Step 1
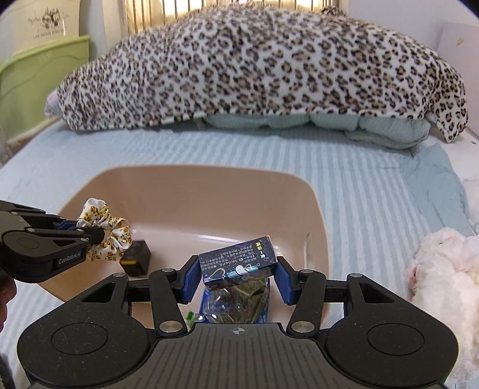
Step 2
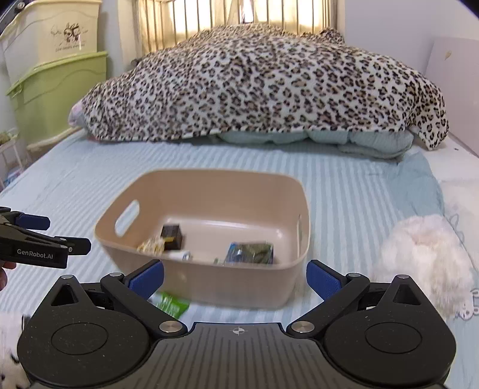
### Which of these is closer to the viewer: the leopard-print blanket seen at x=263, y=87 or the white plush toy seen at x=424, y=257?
the white plush toy

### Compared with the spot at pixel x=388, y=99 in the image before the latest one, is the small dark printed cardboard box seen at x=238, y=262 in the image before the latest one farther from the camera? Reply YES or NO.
NO

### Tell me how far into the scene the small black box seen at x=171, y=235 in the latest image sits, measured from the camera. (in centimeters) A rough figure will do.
38cm

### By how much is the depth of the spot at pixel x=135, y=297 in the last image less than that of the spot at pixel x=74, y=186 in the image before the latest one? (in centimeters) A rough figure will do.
36cm

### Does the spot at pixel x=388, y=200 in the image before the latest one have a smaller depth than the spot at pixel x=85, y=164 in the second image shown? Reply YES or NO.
YES

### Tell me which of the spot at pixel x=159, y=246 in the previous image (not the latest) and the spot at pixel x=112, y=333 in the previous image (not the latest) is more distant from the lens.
the spot at pixel x=159, y=246 in the previous image (not the latest)

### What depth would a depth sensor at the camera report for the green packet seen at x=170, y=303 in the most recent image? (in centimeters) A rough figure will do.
29cm

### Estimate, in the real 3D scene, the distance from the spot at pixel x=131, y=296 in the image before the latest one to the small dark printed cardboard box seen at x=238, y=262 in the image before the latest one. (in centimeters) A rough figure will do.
7cm

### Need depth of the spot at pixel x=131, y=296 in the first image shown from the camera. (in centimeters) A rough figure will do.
8cm

